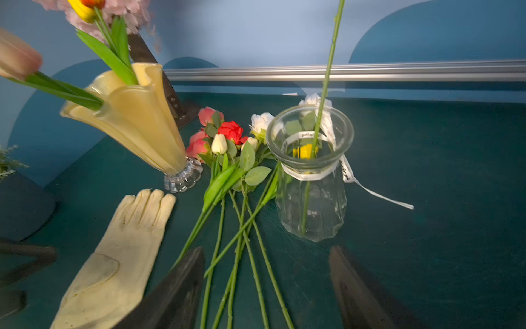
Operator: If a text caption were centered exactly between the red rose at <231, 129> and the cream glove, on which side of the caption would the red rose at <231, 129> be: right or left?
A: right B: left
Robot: A
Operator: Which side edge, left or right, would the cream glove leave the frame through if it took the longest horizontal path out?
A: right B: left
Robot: A
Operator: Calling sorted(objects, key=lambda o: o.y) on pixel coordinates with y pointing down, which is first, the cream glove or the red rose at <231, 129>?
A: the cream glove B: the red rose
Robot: B
